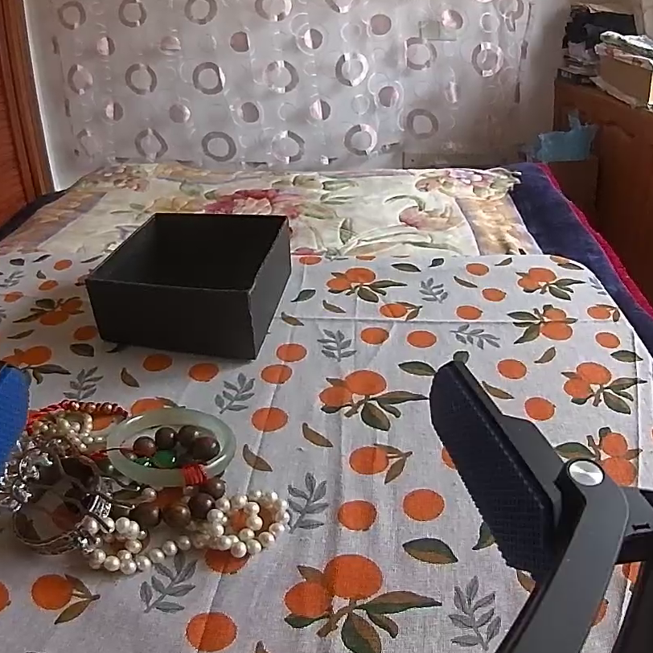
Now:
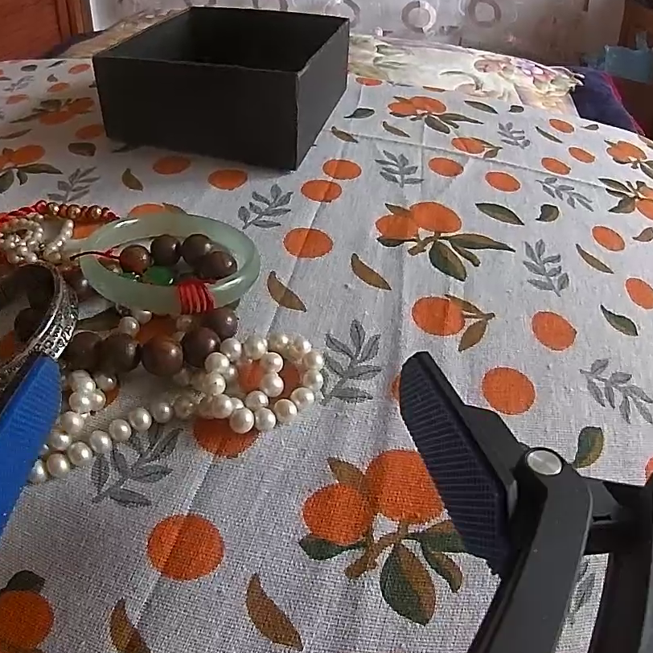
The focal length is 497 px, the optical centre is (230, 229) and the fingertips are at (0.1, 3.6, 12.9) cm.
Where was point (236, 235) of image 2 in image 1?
[215, 422]
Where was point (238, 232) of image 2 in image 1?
[217, 419]
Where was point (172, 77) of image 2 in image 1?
[149, 297]
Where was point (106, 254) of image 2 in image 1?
[124, 447]
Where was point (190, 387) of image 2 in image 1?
[199, 531]
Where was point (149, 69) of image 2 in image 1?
[131, 290]
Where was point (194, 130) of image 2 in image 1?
[171, 335]
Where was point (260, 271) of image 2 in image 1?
[236, 446]
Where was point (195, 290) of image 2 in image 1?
[194, 471]
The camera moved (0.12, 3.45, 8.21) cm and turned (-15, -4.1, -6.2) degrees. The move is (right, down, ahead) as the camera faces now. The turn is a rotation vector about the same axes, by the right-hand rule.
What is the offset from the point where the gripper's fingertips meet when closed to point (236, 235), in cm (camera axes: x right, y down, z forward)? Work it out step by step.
Match in image 1: (215, 422)
Lens distortion: too large to triangulate
Depth ≈ 21.2 cm
Right of the camera = (x - centre x) * depth / focal length = (236 - 230) * 21.2 / 497 = 0.3 cm
Down from the camera = (y - centre y) * depth / focal length = (235 - 229) * 21.2 / 497 = 0.3 cm
Offset = (right, down, depth) - fingertips = (0.3, 0.3, 21.2) - (0.1, 3.6, 12.9) = (0.2, -3.3, 8.3) cm
Between the fingers? no
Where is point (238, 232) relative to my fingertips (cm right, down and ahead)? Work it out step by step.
Match in image 1: (217, 419)
Lens distortion: too large to triangulate
Depth ≈ 21.2 cm
Right of the camera = (x - centre x) * depth / focal length = (238 - 230) * 21.2 / 497 = 0.3 cm
Down from the camera = (y - centre y) * depth / focal length = (232 - 229) * 21.2 / 497 = 0.1 cm
Offset = (right, down, depth) - fingertips = (0.3, 0.1, 21.2) - (0.1, 3.6, 12.9) = (0.2, -3.5, 8.3) cm
Between the fingers? no
